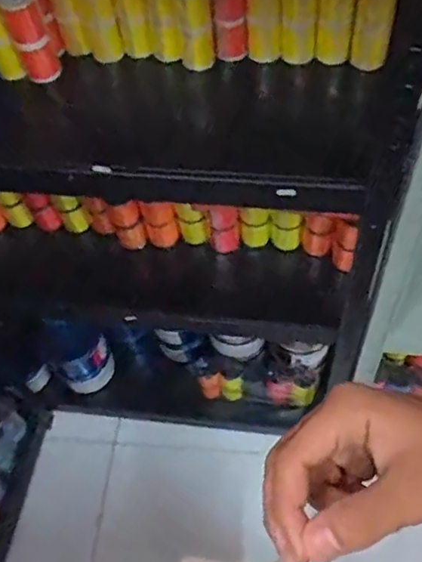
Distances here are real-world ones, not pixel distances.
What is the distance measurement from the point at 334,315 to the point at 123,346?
1.860ft

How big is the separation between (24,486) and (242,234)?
31.49 inches

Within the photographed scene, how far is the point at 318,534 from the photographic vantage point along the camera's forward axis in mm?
289

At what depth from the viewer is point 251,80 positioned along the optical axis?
78.2cm

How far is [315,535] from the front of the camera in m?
0.290

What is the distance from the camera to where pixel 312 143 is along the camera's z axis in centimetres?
81.6

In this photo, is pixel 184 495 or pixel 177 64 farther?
pixel 184 495

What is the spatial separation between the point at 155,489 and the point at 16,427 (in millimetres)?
362

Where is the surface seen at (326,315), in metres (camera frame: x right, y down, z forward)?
(0.206, 0.061, 1.065)

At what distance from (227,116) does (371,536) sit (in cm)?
63.5

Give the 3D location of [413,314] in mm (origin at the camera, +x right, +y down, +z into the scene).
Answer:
(333, 55, 983)

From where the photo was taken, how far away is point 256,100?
79.8 cm

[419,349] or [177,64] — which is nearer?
[177,64]

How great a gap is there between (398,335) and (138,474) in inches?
30.04

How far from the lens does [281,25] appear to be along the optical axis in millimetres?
720

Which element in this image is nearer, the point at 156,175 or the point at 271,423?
the point at 156,175

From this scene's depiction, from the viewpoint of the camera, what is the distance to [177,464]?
1460 mm

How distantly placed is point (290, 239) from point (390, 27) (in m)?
0.399

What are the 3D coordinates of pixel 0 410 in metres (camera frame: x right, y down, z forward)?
(-0.448, 0.275, 1.289)

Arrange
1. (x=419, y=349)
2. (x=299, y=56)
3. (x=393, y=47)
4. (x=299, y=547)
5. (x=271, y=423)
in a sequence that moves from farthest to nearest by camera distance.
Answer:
(x=271, y=423)
(x=419, y=349)
(x=299, y=56)
(x=393, y=47)
(x=299, y=547)

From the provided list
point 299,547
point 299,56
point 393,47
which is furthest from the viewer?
point 299,56

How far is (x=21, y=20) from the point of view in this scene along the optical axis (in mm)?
716

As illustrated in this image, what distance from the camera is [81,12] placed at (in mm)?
733
